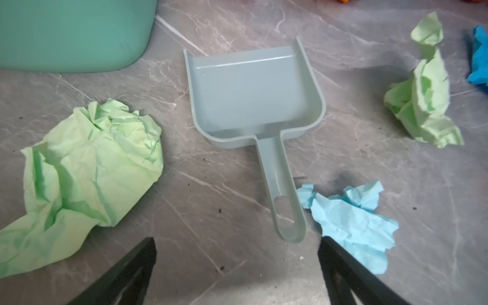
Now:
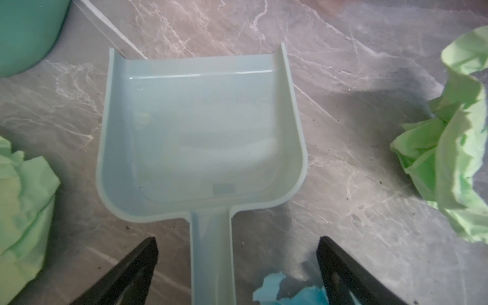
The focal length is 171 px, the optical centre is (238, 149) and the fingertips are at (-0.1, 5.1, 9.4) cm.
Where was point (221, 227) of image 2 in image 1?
[276, 145]
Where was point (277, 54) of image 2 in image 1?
[295, 43]
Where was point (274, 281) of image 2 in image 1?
[309, 186]
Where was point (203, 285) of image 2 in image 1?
[271, 179]
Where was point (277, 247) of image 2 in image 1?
[307, 171]
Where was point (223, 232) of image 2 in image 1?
[278, 148]
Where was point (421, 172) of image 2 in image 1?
[407, 114]
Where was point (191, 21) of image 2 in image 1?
[233, 29]
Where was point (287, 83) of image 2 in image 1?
[304, 61]
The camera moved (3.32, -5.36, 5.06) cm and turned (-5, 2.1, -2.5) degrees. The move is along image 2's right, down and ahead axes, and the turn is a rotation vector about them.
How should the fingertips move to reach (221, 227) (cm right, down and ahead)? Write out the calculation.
Match in image 1: (276, 145)
Lens distortion: small
With the camera's turn undone = (276, 145) rotated by (5, -2.1, 2.5) degrees = (270, 132)
Shift in y = 132 - 227 = -95 px
Pixels from centre = 132 - 149 = -17 px
Depth = (focal length · move down - pixels from centre · move ahead) / shift = (171 · (-5.36) - (-17) · 5.06) / (-95) = (-916.56 - (-86.02)) / (-95) = -830.54 / (-95) = 8.7 cm
Right of the camera ≈ -0.8 cm
Down from the camera ≈ 3.7 cm
Offset = (right, down, depth) - fingertips = (-0.8, 3.7, 8.7) - (-0.1, 5.1, 9.4) = (-0.7, -1.4, -0.7) cm
Between the fingers? maybe
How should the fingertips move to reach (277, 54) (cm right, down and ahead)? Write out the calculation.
Match in image 1: (295, 43)
Lens distortion: small, but non-square pixels can throw off triangulation
Depth ≈ 14.6 cm
Right of the camera ≈ 3.4 cm
Down from the camera ≈ -7.6 cm
Offset = (right, down, depth) - fingertips = (3.4, -7.6, 14.6) - (-0.1, 5.1, 9.4) = (3.5, -12.7, 5.2) cm
Between the fingers? no
